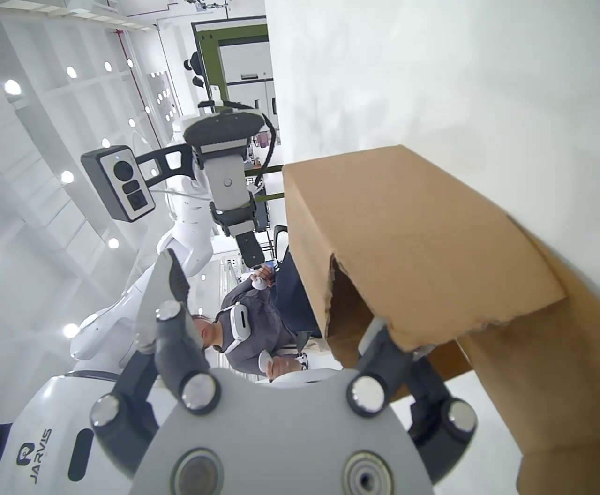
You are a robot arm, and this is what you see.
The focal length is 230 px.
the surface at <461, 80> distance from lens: 0.09 m.
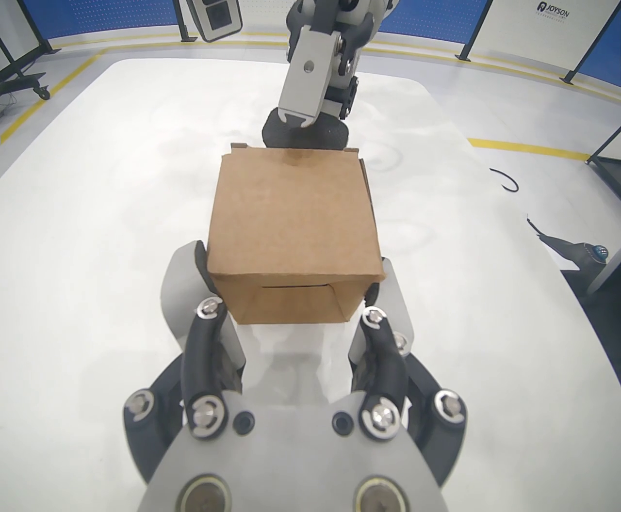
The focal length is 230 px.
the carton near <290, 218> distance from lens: 0.11 m.
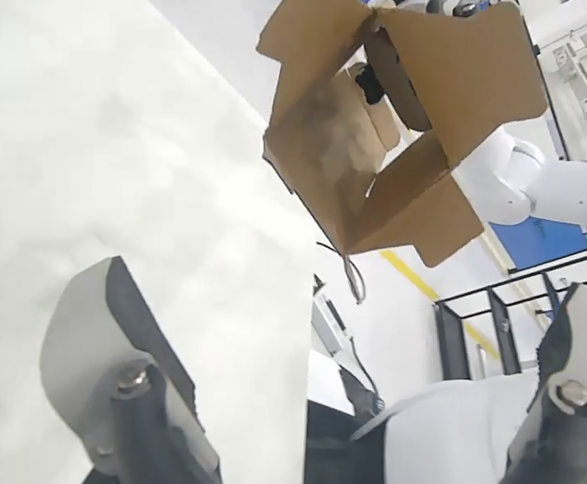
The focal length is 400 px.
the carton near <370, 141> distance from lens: 0.31 m.
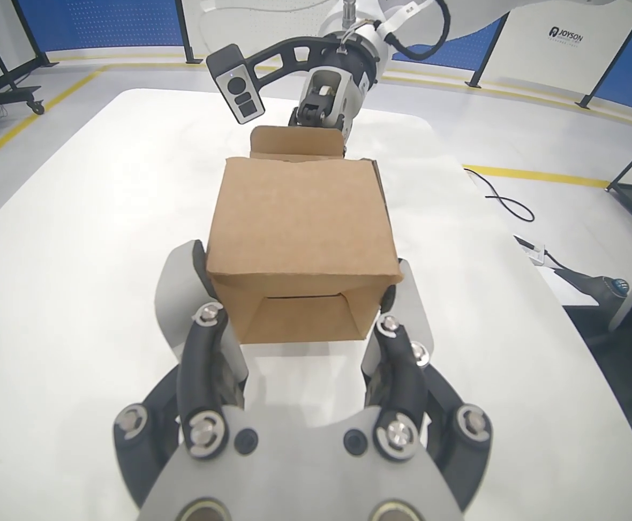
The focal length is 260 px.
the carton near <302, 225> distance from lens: 0.11 m.
